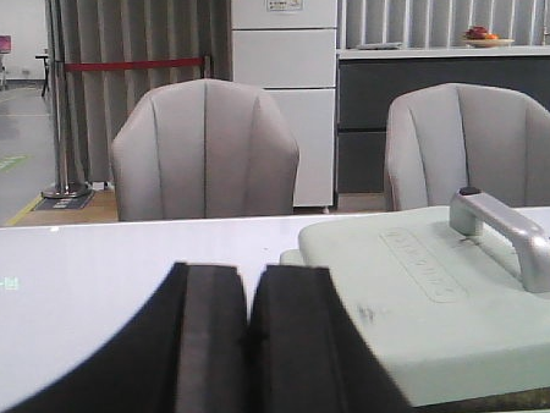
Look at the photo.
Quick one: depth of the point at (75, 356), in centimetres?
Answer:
Looks like 55.1 centimetres.
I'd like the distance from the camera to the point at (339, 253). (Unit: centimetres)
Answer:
The depth is 50.3 centimetres.
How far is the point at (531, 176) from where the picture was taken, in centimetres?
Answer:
Estimated at 141.8 centimetres.
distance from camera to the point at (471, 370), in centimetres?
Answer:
Roughly 36.6 centimetres from the viewpoint.
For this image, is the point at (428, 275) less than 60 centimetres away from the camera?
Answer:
Yes
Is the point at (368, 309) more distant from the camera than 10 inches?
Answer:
Yes
